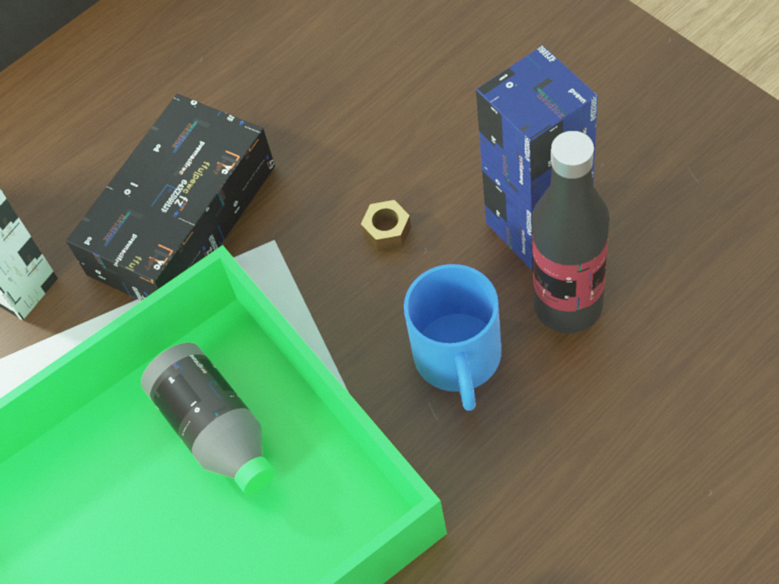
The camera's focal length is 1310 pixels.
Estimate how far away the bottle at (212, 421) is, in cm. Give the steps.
Actual size ≈ 14.2 cm
Edge pixels: (160, 353), (263, 487)
Size in pixels = sqrt((263 - 160)^2 + (487 - 353)^2) = 169 px
Distance = focal length * actual size / size in pixels = 1310 * 14.2 / 169 = 110.1 cm
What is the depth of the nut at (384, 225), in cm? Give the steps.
Actual size ≈ 4.3 cm
Edge pixels: (363, 229), (410, 221)
Size in pixels = sqrt((410 - 363)^2 + (229 - 221)^2) = 48 px
Distance = focal length * actual size / size in pixels = 1310 * 4.3 / 48 = 117.4 cm
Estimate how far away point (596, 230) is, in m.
1.003
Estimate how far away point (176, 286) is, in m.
1.104
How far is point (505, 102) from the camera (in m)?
1.013
